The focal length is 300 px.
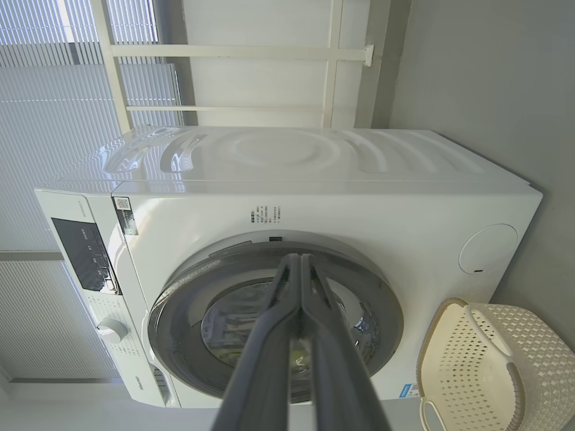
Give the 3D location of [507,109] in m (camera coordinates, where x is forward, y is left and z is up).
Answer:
(0.556, -0.428, 0.206)

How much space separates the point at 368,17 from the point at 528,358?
3.663 ft

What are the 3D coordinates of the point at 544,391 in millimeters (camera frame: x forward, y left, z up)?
(352, -324, -222)

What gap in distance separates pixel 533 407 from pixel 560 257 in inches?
9.35

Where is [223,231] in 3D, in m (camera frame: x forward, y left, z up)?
(0.439, 0.095, -0.025)

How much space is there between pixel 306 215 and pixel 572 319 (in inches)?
16.92

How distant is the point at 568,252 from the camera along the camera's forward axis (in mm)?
435

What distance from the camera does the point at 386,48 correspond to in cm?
101.2

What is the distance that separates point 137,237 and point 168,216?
65 mm

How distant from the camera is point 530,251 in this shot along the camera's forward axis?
1.660 feet

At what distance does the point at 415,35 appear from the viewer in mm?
944

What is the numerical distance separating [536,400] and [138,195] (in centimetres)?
58.3

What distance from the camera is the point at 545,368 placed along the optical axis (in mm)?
357

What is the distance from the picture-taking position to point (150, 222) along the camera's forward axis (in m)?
0.434

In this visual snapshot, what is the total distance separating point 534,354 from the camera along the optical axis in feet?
1.194

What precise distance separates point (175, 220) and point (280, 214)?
0.503ft

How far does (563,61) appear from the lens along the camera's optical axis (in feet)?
1.421

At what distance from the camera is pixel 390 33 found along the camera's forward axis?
3.246 feet
